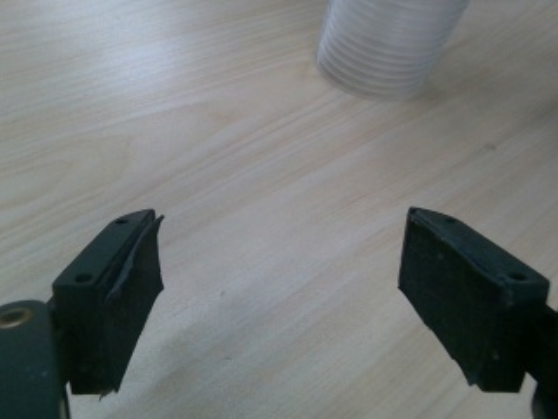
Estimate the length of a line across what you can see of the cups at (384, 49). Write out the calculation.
Actual size ≈ 6.8 cm
Edges: (318, 49), (440, 49)
Size in the image = 440 − 318 = 122 px
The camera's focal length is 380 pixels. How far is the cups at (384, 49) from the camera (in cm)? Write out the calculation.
Distance = focal length × actual size / size in the image = 380 × 6.8 / 122 = 21.2 cm
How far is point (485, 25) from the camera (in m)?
0.292
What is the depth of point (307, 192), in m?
0.182
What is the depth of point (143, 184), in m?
0.175
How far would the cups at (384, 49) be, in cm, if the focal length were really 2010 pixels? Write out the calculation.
Distance = focal length × actual size / size in the image = 2010 × 6.8 / 122 = 112.0 cm
